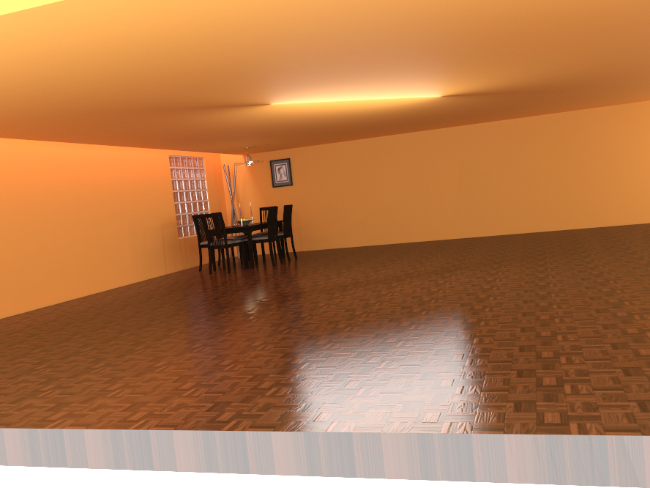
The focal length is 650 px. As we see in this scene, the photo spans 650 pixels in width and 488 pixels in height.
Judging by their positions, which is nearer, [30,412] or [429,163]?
[30,412]

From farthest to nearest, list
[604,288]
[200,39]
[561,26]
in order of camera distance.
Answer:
1. [604,288]
2. [561,26]
3. [200,39]

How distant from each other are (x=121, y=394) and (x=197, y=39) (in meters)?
1.81

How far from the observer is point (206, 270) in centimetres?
918

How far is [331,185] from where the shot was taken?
10.6 meters

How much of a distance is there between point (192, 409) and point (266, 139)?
637 cm

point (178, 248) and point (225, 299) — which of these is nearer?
point (225, 299)

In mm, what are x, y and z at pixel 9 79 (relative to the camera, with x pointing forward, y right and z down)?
(3743, -1822, -951)

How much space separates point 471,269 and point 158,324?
3031mm

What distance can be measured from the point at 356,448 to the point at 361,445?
0.08ft

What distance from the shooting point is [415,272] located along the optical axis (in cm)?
658

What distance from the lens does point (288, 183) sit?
10803 millimetres

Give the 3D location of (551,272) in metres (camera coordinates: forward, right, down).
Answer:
(5.56, 1.94, 0.25)

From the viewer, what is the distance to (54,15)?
268cm

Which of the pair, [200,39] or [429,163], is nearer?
[200,39]

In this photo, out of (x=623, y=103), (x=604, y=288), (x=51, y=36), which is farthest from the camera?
(x=623, y=103)

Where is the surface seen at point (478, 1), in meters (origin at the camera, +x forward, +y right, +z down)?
(3.15, 0.75, -1.18)

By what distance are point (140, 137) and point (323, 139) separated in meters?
3.31

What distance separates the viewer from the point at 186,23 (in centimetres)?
301

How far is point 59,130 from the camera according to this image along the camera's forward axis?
596 cm

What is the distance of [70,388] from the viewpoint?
338 cm

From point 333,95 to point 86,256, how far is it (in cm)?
383

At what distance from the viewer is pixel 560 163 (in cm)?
949
